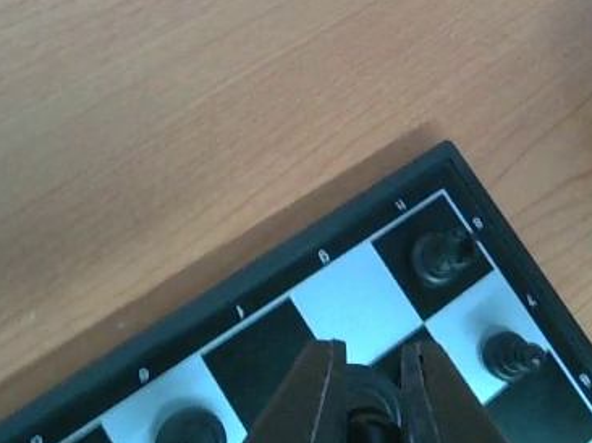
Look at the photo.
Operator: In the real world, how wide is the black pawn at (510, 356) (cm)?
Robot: 1.9 cm
